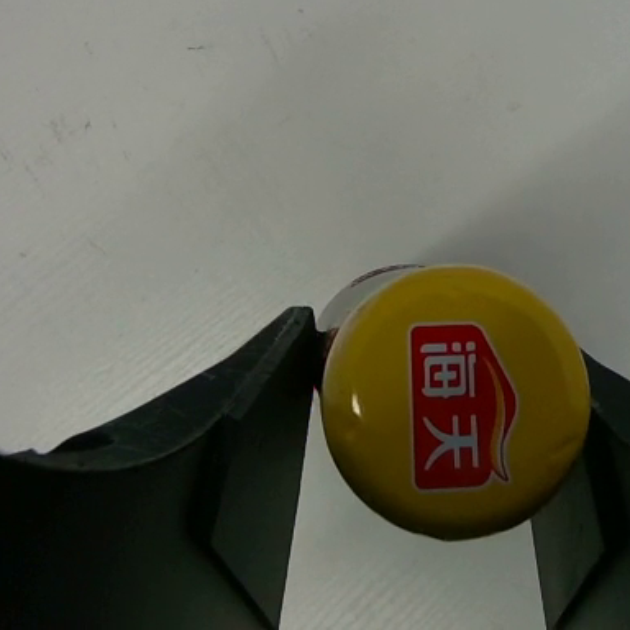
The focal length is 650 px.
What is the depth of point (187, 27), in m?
0.276
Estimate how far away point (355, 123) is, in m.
0.276
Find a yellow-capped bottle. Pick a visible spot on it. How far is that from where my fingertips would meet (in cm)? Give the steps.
Where the fingertips would meet: pixel (412, 324), depth ≈ 14.9 cm
Yellow-capped bottle: pixel (456, 388), depth ≈ 7.9 cm
Ahead = object depth - fingertip depth = 7.9 - 14.9 = -7.0 cm
Right of the fingertips ≈ 0.5 cm
Down from the fingertips ≈ -0.2 cm
Distance = sqrt(ahead^2 + right^2 + down^2) = sqrt((-7.0)^2 + 0.5^2 + (-0.2)^2) = 7.0 cm
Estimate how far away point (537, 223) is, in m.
0.277
